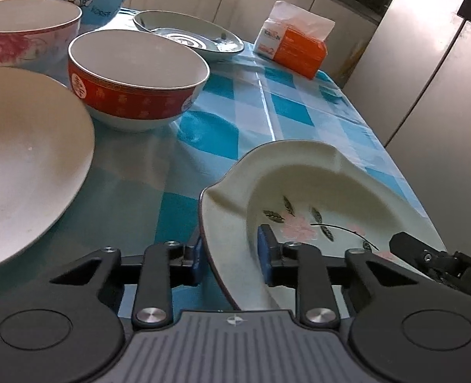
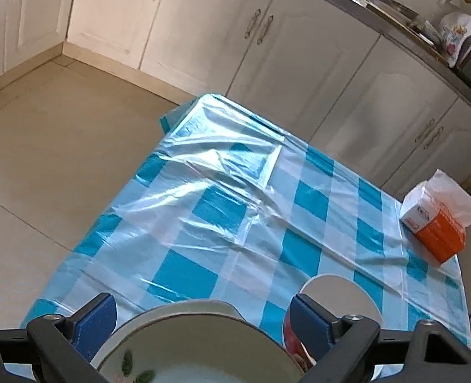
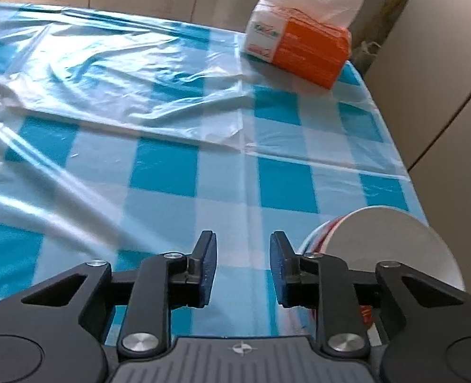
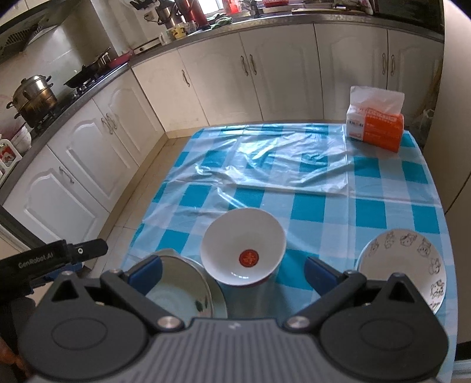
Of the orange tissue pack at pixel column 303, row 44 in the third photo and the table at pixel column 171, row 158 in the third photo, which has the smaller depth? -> Depth-wise, of the orange tissue pack at pixel column 303, row 44 in the third photo and the table at pixel column 171, row 158 in the third photo, the nearer is the table.
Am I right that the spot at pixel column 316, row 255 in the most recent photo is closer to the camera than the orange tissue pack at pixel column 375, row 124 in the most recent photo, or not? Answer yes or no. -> yes
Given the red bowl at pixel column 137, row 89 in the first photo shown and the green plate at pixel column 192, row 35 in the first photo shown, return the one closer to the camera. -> Measured from the camera, the closer of the red bowl at pixel column 137, row 89 in the first photo shown and the green plate at pixel column 192, row 35 in the first photo shown is the red bowl.
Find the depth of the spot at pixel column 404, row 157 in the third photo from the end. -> From the lens, the spot at pixel column 404, row 157 in the third photo from the end is about 121.4 centimetres away.
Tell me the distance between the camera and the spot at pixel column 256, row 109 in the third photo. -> The distance from the camera to the spot at pixel column 256, row 109 in the third photo is 33.6 centimetres.
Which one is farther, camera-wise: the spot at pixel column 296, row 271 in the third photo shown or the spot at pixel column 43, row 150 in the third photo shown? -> Seen from the camera, of the spot at pixel column 296, row 271 in the third photo shown and the spot at pixel column 43, row 150 in the third photo shown the further one is the spot at pixel column 43, row 150 in the third photo shown.
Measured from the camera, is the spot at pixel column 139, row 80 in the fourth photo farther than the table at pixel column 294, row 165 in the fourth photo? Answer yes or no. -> yes
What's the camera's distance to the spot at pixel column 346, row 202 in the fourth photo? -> From where the picture was taken, the spot at pixel column 346, row 202 in the fourth photo is about 31.3 centimetres away.
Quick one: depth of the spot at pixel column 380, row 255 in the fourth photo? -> The spot at pixel column 380, row 255 in the fourth photo sits 21.6 centimetres from the camera.
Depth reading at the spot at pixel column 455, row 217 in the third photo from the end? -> The estimated depth of the spot at pixel column 455, row 217 in the third photo from the end from the camera is 46.6 centimetres.
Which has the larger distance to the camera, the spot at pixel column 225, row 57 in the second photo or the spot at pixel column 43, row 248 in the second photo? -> Of the spot at pixel column 225, row 57 in the second photo and the spot at pixel column 43, row 248 in the second photo, the more distant from the viewpoint is the spot at pixel column 225, row 57 in the second photo.
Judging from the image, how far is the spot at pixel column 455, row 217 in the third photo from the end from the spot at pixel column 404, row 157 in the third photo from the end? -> The spot at pixel column 404, row 157 in the third photo from the end lies at a distance from the spot at pixel column 455, row 217 in the third photo from the end of about 82.4 centimetres.
